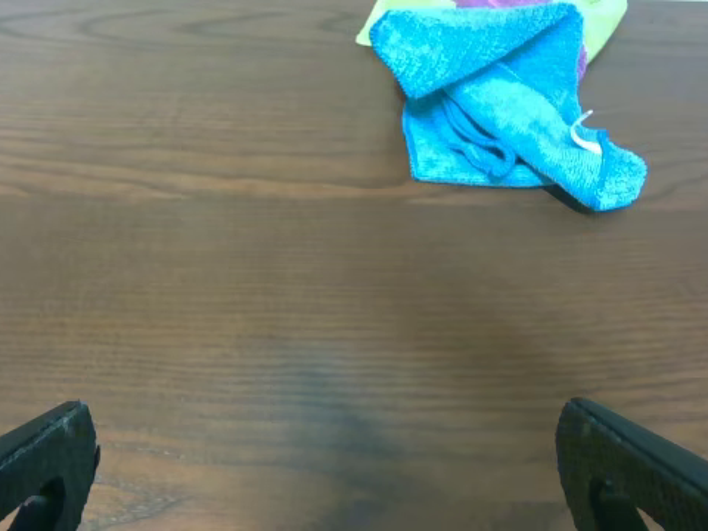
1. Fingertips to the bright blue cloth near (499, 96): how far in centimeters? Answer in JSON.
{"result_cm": 30.0}
